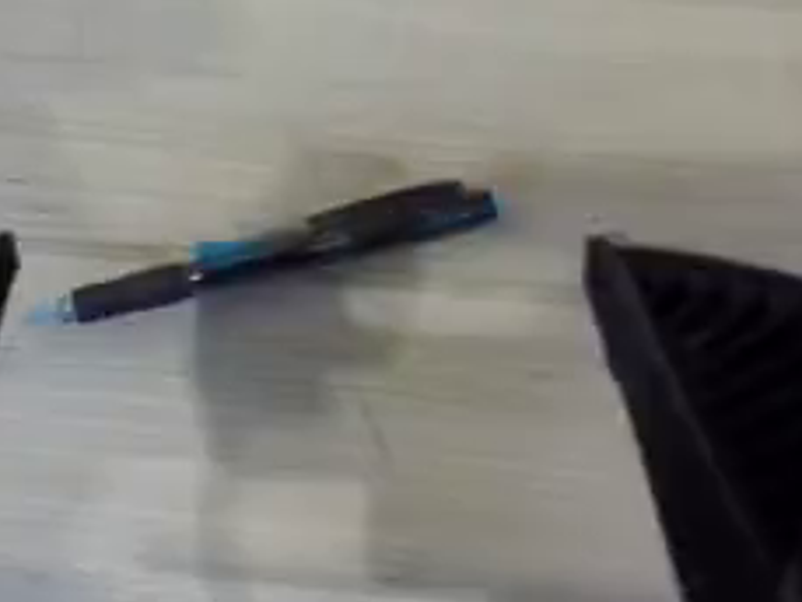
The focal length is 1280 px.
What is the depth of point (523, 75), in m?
0.383
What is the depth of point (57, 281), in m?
0.392
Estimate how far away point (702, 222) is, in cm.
37.5
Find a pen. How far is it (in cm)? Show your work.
Location: (439, 208)
Endpoints: (35, 310), (490, 196)
Size in the image = sqrt((490 - 35)**2 + (310 - 196)**2) = 469 px
Actual size ~ 14.2 cm
Distance from the camera = focal length * actual size / size in the image = 1280 * 14.2 / 469 = 38.8 cm
